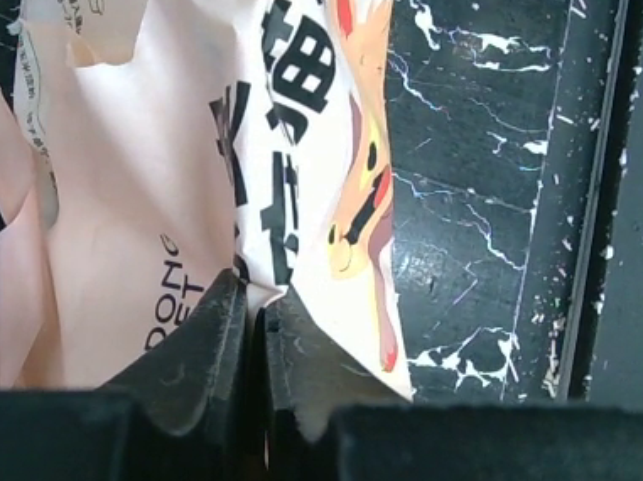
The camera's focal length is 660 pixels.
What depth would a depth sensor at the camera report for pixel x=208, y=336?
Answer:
About 0.103 meters.
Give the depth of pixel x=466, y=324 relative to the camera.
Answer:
About 0.322 meters.
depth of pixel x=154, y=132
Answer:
About 0.134 meters.
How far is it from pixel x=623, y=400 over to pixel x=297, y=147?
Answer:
About 0.277 meters.
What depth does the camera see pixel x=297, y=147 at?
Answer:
About 0.139 meters.
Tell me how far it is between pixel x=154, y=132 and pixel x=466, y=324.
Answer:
About 0.223 meters.
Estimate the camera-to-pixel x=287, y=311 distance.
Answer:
About 0.120 meters.
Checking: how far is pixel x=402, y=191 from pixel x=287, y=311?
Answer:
About 0.203 meters.
